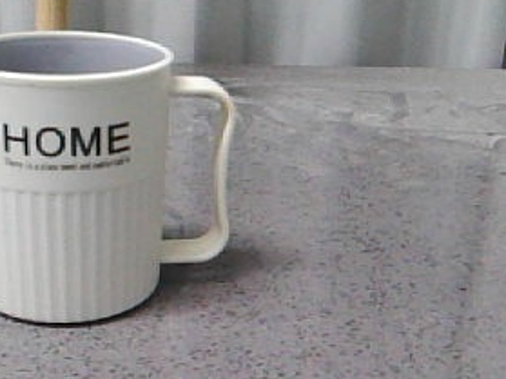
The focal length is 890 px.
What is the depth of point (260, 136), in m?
0.556
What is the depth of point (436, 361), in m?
0.313
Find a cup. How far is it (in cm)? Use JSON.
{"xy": [60, 111], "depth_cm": 29.1}
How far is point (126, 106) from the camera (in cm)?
29.9
